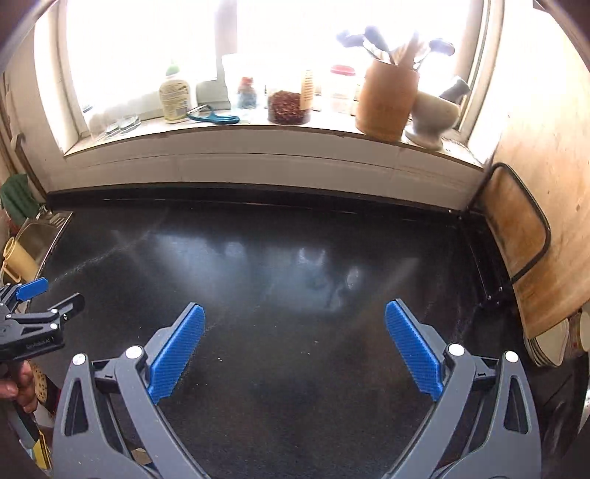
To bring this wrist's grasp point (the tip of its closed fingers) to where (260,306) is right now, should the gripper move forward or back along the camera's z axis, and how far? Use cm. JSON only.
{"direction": "forward", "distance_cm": 20.2}

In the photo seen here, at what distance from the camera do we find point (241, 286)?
1.153ft

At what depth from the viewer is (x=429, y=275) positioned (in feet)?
1.24

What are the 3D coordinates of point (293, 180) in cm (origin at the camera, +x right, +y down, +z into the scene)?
(-0.5, -12.1, 43.1)

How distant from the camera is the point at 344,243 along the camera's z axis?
413mm

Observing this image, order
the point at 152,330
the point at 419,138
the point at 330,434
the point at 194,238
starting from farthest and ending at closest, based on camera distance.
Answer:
the point at 194,238 → the point at 419,138 → the point at 152,330 → the point at 330,434

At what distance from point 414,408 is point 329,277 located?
26.2cm

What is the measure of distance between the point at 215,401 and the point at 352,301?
0.26 meters

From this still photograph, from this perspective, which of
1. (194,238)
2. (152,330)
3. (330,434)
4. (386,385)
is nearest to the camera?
(330,434)

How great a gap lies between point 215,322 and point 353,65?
0.48 metres

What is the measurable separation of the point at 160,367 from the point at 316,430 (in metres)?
0.27

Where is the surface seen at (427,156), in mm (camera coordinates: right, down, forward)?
(245, -160, 351)

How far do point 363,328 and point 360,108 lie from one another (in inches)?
13.93

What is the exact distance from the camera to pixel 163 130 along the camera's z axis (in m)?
0.35

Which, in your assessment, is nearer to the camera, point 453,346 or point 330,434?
point 453,346

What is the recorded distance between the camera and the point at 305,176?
0.42 metres

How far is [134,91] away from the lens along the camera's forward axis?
326 millimetres

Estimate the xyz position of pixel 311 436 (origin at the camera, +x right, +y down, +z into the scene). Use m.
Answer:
(0.019, 0.255, 0.216)

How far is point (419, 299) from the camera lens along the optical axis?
346mm

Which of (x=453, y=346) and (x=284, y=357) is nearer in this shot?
(x=453, y=346)

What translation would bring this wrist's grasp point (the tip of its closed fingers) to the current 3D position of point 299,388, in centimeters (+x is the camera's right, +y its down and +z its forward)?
(0.4, 16.0, 13.0)

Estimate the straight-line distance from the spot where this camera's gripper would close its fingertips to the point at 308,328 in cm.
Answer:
20.6

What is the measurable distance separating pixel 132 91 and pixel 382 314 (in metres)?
0.69

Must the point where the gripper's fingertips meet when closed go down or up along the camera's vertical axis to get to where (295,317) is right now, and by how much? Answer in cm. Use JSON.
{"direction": "down", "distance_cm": 7.6}

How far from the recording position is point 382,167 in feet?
1.27

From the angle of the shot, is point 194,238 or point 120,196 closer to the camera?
point 194,238
